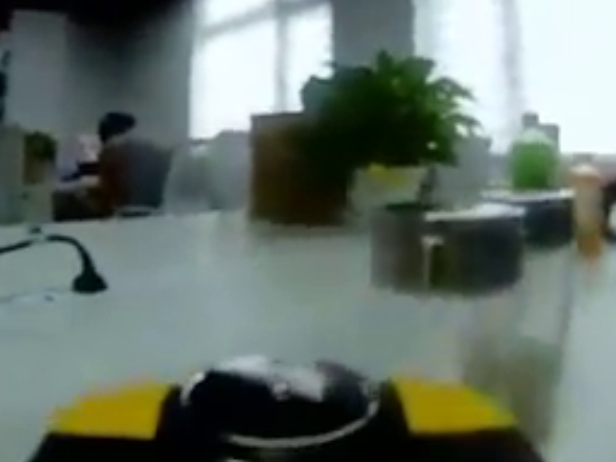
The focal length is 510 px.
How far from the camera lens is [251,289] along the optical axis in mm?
539

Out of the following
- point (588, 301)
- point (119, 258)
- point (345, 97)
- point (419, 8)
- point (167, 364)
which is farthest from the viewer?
point (419, 8)

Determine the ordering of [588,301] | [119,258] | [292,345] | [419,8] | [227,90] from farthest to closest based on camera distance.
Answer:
[227,90] > [419,8] > [119,258] > [588,301] > [292,345]

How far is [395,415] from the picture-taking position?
105 mm

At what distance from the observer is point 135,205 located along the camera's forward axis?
2303 mm

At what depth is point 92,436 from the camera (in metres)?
0.090

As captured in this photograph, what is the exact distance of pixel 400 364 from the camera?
331 millimetres

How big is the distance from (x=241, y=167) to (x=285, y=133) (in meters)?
0.199

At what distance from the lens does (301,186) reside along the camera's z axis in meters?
1.121

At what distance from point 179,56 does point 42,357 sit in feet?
14.940

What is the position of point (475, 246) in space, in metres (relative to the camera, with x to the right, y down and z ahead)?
(0.051, 0.006, 0.149)

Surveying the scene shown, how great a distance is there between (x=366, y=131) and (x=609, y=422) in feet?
2.734

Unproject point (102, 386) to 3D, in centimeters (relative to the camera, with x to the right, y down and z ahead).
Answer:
(-12.2, 9.7, 27.7)

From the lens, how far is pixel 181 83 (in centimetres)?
437.2

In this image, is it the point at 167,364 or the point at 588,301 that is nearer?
the point at 167,364

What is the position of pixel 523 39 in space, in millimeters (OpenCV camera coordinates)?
(1125, -950, 2286)

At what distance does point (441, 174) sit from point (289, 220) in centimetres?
36.8

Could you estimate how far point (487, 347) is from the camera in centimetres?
15.7

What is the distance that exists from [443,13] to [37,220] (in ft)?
8.592

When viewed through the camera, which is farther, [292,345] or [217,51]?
[217,51]

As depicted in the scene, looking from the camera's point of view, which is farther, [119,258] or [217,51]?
[217,51]

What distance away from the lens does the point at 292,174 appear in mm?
1124

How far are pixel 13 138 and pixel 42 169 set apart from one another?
1.657 m
